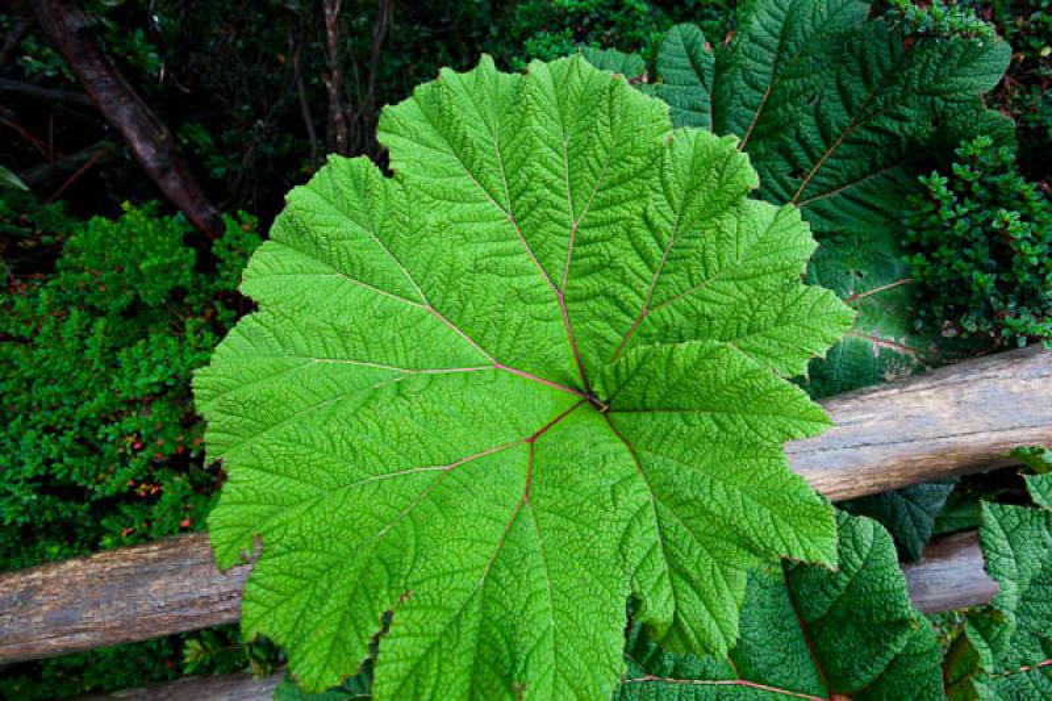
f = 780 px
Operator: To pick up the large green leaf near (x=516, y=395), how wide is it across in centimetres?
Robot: 92.5 centimeters.
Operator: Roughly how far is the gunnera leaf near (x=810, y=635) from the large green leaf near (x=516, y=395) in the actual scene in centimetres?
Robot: 53.8 centimeters.
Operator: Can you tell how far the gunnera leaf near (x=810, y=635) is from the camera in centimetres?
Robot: 110.5 centimeters.
